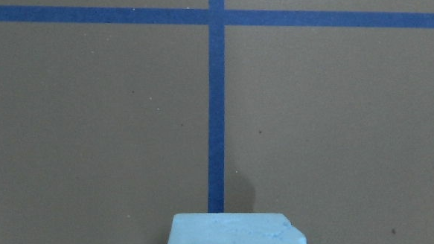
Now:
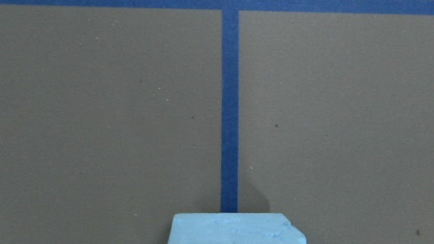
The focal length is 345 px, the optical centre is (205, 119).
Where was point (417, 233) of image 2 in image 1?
[393, 231]
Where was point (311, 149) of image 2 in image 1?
[293, 154]
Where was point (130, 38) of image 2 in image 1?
[123, 51]
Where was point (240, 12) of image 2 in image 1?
[225, 26]
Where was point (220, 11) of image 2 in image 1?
[207, 26]
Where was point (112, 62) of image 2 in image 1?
[107, 74]
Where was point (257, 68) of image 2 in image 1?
[242, 78]
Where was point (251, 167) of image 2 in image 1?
[236, 171]
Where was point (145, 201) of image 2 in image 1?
[138, 203]
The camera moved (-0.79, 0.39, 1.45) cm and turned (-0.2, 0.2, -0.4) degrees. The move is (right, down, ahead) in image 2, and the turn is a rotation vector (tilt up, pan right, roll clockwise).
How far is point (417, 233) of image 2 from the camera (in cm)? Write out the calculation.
Same point in image 1: (393, 231)
Lens distortion: small
With the camera's turn undone = (393, 231) rotated by (0.2, -0.2, 0.4) degrees = (390, 231)
Parallax in x = 390 − 417 = -27 px
Pixels from centre = 390 − 205 = 185 px
Depth = (focal length × move right − pixels from centre × move ahead) / parallax = (345 × (-0.79) − 185 × 1.45) / (-27) = (-272.55 − 268.25) / (-27) = -540.8 / (-27) = 20.0 cm
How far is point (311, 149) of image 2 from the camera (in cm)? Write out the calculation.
Same point in image 1: (293, 154)
Lens distortion: small
With the camera's turn undone = (293, 154) rotated by (0.2, -0.2, 0.4) degrees = (291, 153)
Parallax in x = 291 − 311 = -20 px
Pixels from centre = 291 − 205 = 86 px
Depth = (focal length × move right − pixels from centre × move ahead) / parallax = (345 × (-0.79) − 86 × 1.45) / (-20) = (-272.55 − 124.7) / (-20) = -397.25 / (-20) = 19.9 cm
